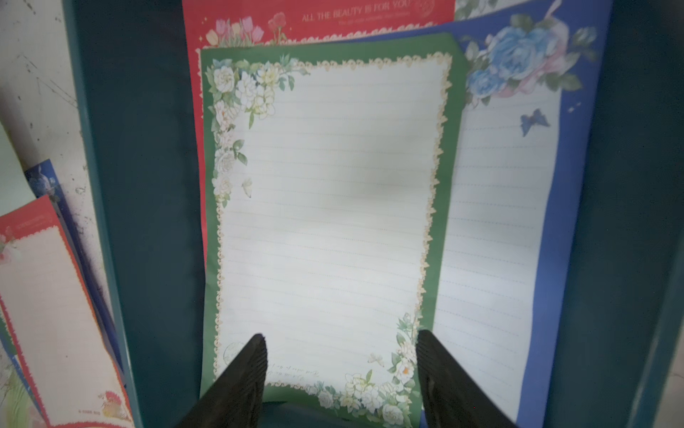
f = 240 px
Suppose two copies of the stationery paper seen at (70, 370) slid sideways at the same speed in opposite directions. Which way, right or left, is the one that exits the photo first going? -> left
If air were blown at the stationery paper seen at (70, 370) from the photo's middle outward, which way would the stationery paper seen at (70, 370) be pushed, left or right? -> left
